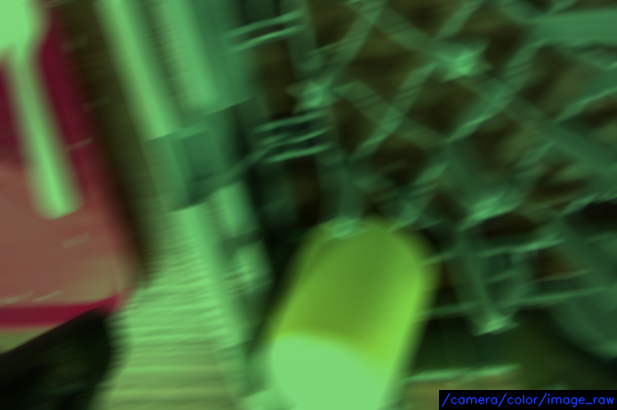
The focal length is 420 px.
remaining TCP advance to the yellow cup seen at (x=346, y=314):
7 centimetres.
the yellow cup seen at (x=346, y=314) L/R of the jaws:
Right.
